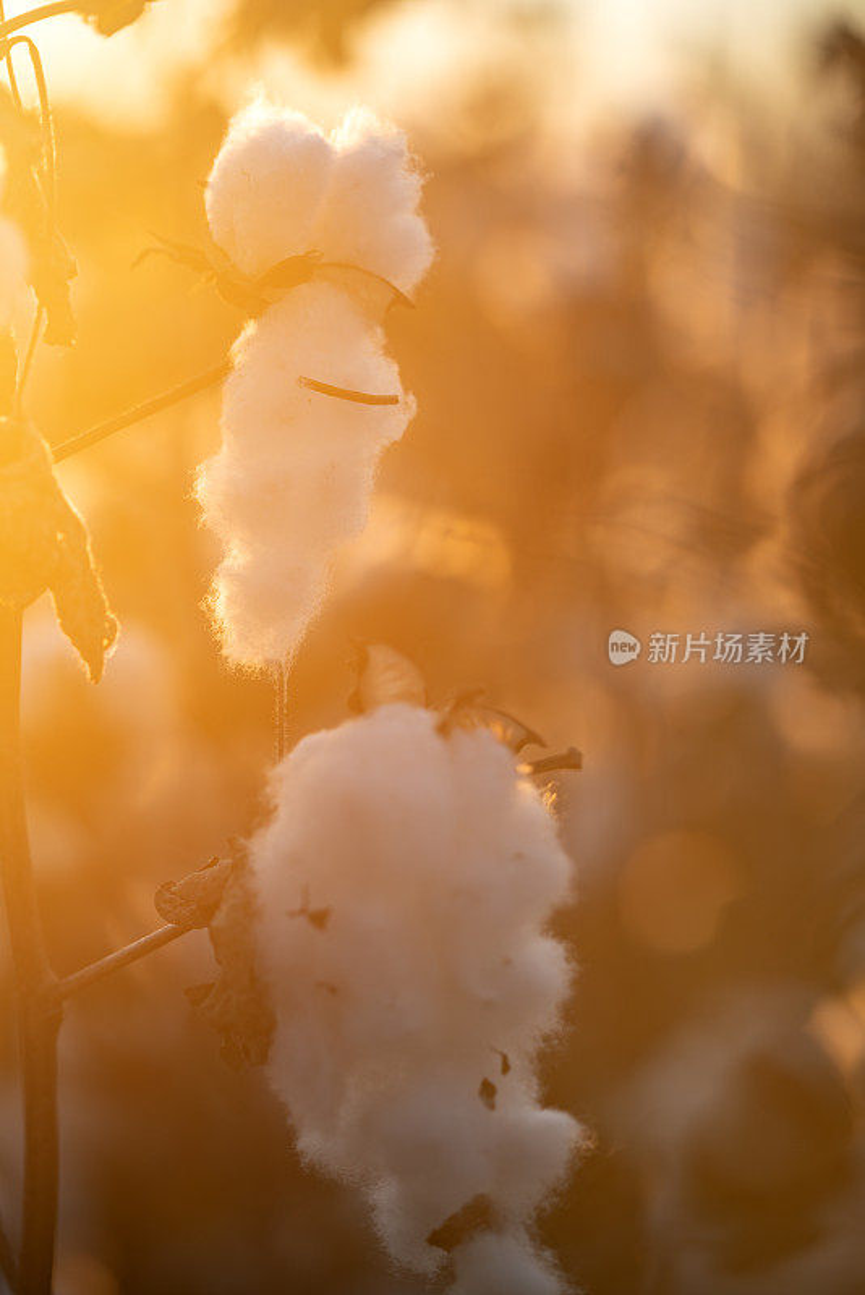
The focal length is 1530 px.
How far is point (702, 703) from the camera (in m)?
0.393
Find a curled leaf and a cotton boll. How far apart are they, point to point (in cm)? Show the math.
Curled leaf: at (235, 976), depth ≈ 27.2 cm
Cotton boll: at (295, 340), depth ≈ 29.7 cm
Offset across the image ≈ 11.9 cm
Depth offset = 29.7 - 27.2 = 2.5 cm
Total distance = sqrt(offset across the image^2 + depth offset^2) = sqrt(11.9^2 + 2.5^2) = 12.2 cm
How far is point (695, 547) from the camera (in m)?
0.394
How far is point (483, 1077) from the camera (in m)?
0.279
